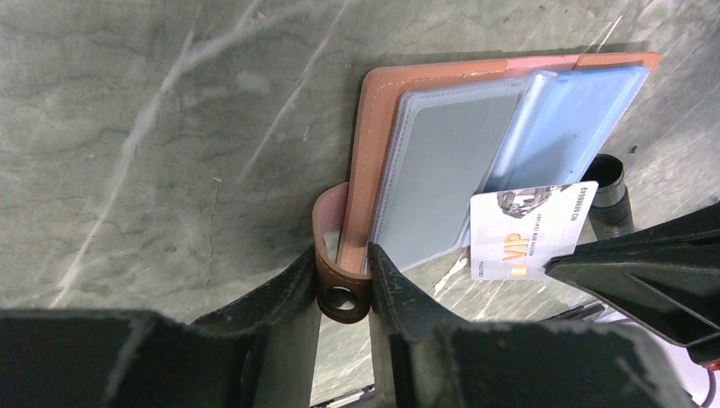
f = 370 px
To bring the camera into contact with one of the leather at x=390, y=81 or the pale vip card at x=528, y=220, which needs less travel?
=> the leather
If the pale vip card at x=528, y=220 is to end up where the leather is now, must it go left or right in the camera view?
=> left
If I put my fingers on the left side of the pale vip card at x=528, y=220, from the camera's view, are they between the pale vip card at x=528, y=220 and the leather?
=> yes
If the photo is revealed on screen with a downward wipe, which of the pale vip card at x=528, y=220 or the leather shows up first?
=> the leather
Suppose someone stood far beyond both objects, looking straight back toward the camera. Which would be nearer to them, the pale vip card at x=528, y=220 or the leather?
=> the pale vip card
